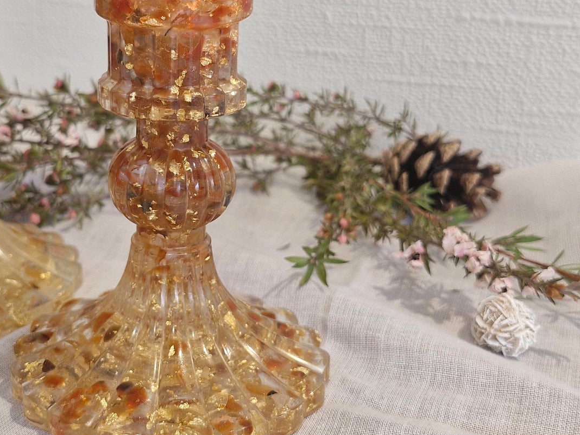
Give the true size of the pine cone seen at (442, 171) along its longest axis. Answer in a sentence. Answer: My estimate is 0.045 m.
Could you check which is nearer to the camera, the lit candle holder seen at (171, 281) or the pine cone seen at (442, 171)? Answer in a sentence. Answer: The lit candle holder is nearer the lens.
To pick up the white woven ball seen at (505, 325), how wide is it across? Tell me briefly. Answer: Around 0.019 m, I'd say.
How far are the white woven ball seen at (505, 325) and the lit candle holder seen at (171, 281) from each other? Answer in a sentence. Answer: It comes to 0.105 m.
